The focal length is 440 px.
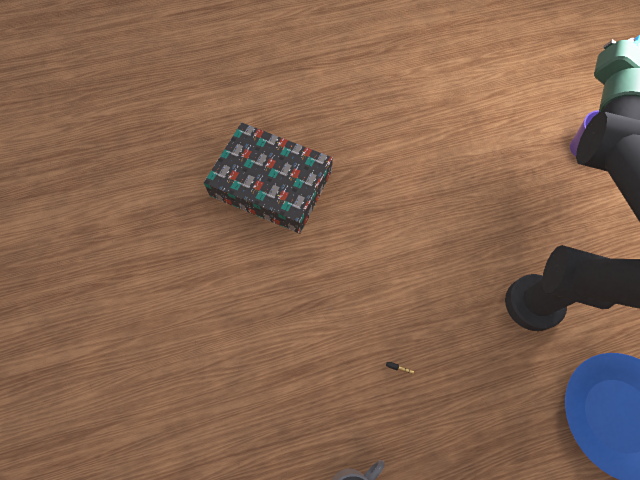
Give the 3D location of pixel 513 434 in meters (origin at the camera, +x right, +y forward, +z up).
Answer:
(0.335, 0.771, -0.337)

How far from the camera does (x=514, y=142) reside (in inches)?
39.36

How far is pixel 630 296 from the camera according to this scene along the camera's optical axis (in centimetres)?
52.2

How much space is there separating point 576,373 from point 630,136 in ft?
1.381

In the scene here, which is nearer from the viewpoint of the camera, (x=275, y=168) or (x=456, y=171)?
(x=275, y=168)

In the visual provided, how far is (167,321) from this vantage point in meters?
0.840

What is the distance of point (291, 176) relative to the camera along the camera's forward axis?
0.894 meters

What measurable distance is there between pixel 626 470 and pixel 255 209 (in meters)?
0.793

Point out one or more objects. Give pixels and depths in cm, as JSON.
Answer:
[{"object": "mug", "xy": [352, 472], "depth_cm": 69.1}]

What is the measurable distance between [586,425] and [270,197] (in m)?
0.699

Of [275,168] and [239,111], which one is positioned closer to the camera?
[275,168]

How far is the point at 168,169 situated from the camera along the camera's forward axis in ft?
3.168

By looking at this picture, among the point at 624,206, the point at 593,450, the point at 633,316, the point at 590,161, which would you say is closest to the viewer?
the point at 590,161

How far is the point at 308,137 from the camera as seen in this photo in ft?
3.282

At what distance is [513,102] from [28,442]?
1196 mm

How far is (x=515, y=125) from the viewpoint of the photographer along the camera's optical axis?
40.05 inches

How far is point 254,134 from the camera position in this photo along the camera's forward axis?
93.2cm

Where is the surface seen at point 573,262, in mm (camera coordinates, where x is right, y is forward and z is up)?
(378, 663, -34)
